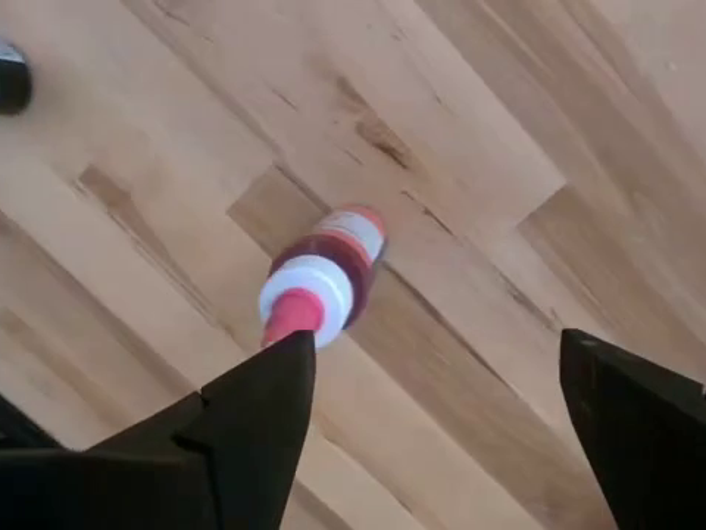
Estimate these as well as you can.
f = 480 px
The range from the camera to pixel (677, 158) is 20 centimeters.
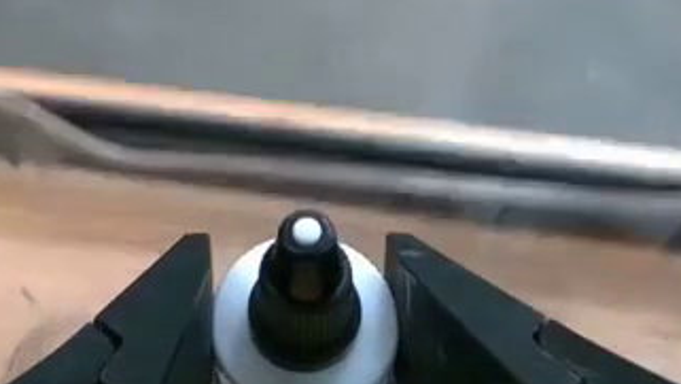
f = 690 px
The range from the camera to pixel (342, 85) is 146 centimeters.
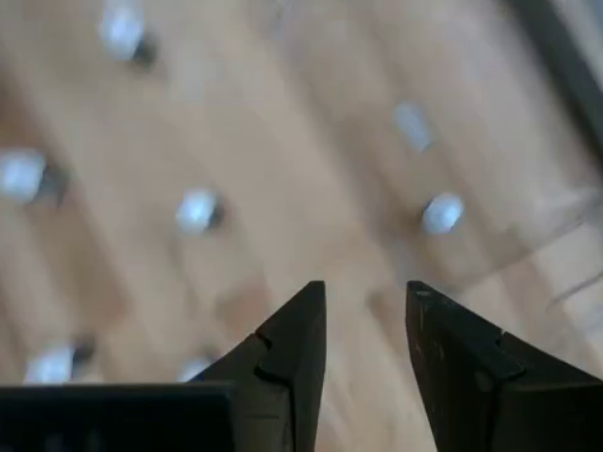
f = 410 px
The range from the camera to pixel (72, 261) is 28 centimeters.
